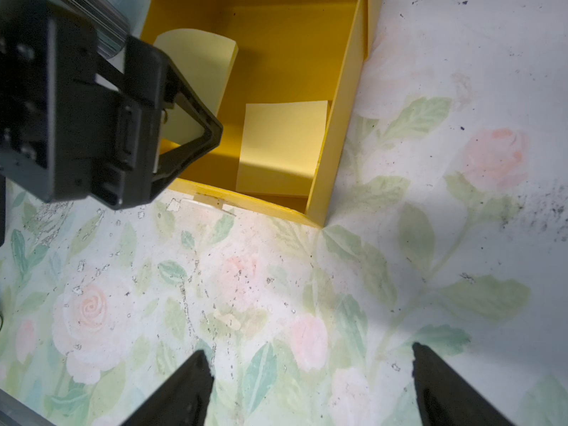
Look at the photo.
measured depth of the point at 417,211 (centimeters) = 17.6
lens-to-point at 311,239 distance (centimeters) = 20.1
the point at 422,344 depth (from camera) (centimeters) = 15.9
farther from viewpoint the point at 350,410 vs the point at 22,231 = point at 22,231
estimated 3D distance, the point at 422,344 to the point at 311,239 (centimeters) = 10.8
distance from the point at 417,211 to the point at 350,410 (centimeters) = 14.6
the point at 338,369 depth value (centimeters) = 17.5
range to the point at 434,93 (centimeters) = 18.9
